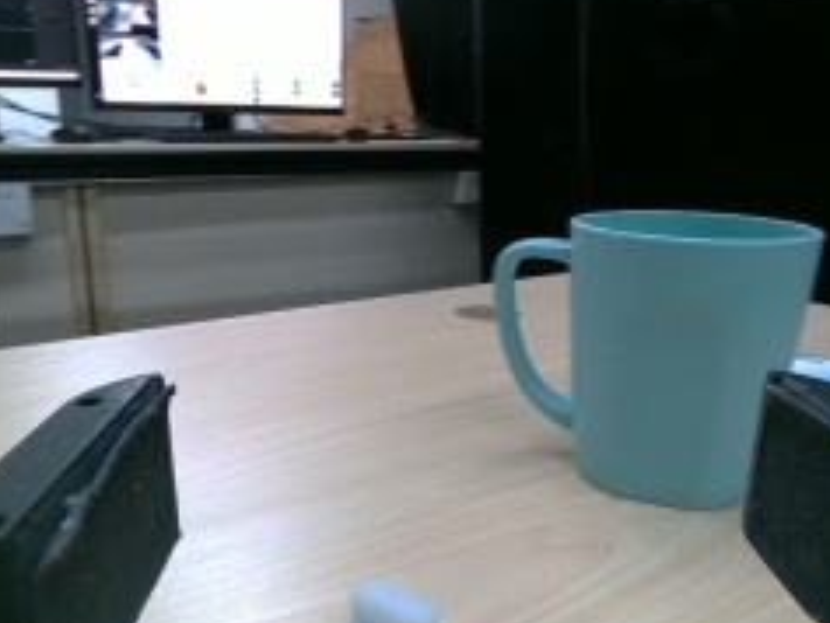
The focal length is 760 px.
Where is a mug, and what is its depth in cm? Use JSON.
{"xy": [691, 281], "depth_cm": 24.7}
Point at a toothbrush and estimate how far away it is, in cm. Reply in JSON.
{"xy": [397, 617], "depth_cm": 19.7}
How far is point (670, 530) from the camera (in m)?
0.267
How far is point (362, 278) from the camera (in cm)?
177.0
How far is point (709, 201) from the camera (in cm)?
110.9
